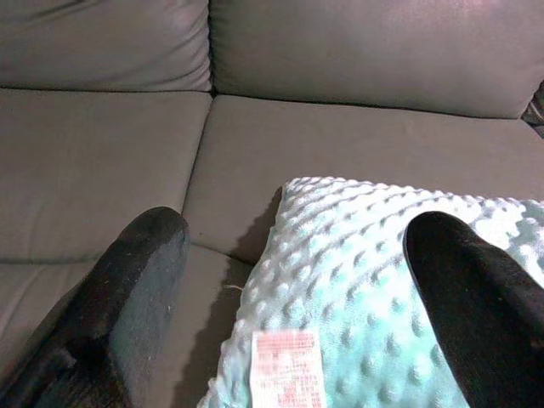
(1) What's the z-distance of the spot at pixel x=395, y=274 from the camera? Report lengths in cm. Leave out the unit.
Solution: 25.8
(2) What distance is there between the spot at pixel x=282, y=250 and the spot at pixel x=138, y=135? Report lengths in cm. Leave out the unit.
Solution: 31.6
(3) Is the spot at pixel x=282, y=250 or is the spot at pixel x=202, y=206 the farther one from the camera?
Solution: spot at pixel x=202, y=206
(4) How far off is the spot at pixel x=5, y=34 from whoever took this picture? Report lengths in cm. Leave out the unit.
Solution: 48.1
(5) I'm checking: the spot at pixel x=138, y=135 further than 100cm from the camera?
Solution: no
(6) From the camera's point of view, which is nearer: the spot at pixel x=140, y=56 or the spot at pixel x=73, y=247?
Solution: spot at pixel x=73, y=247
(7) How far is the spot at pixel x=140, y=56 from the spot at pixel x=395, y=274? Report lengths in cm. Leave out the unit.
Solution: 48.8
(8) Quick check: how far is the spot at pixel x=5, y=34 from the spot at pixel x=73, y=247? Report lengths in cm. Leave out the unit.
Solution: 33.7
